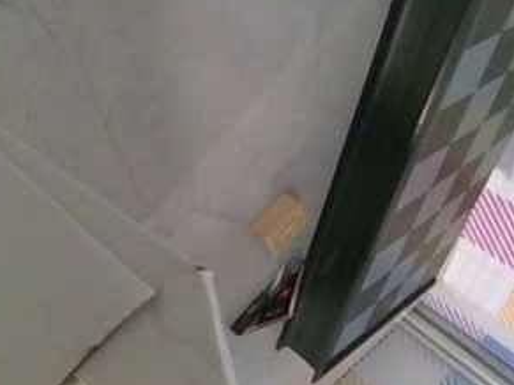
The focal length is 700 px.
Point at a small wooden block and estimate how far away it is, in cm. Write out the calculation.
Location: (281, 221)
Endpoints: (263, 243), (299, 204)
Span in pixels = √((299 − 263)² + (243 − 204)²) = 53 px
Actual span ≈ 3.1 cm
Distance = focal length × actual span ÷ span in pixels = 700 × 3.1 ÷ 53 = 40.9 cm
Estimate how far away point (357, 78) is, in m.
0.395
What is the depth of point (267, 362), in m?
0.587
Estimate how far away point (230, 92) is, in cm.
31.6
